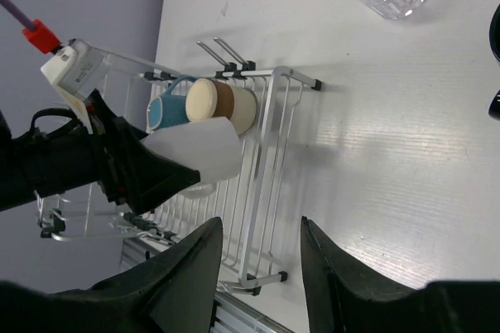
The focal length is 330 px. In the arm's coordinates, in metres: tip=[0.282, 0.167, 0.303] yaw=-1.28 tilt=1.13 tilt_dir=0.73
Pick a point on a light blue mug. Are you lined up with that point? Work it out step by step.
Light blue mug: at (166, 108)
Where the gripper would land if lowered straight down: (441, 217)
Offset right in the image ≈ -0.331 m
Offset up in the image ≈ 0.159 m
Image right, in the arm's axes = (cos(yaw), sin(yaw)) = (cos(-1.28), sin(-1.28)) = (0.287, -0.958)
Image up, in the arm's axes = (-sin(yaw), cos(yaw)) = (0.958, 0.287)
Move = offset right × image right + offset up × image up = -0.331 × (0.287, -0.958) + 0.159 × (0.958, 0.287) = (0.057, 0.363) m
New position = tip + move = (0.282, 0.167) + (0.057, 0.363) = (0.339, 0.530) m
Length of the move = √(0.057² + 0.363²) = 0.367 m
Lined up (within 0.02 m)? 0.367 ≥ 0.02, so no
